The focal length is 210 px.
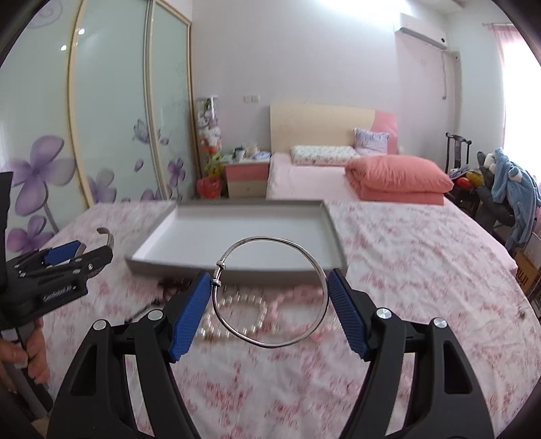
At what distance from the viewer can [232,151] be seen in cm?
231.6

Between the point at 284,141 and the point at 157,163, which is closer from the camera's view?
the point at 157,163

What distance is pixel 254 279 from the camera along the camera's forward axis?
25.6 centimetres

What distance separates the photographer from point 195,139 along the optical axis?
7.256 feet

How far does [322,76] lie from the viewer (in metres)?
1.856

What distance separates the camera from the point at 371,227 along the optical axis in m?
0.386

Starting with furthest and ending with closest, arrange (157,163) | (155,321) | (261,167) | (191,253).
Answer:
(261,167)
(157,163)
(191,253)
(155,321)

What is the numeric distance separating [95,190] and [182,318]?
1.281 meters

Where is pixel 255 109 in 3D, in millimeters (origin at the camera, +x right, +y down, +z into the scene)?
(-166, -1217, 2095)

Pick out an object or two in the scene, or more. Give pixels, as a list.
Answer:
- bangle (274, 290)

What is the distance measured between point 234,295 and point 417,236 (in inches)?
14.27

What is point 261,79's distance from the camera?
1921 mm

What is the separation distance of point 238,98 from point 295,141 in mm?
815

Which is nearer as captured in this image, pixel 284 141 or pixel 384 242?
pixel 384 242

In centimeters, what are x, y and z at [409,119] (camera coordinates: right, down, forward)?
(175.7, -125.4, 197.1)

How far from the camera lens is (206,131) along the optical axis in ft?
6.660

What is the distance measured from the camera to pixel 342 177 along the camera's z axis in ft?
5.133

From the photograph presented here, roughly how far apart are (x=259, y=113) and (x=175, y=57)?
1152 mm
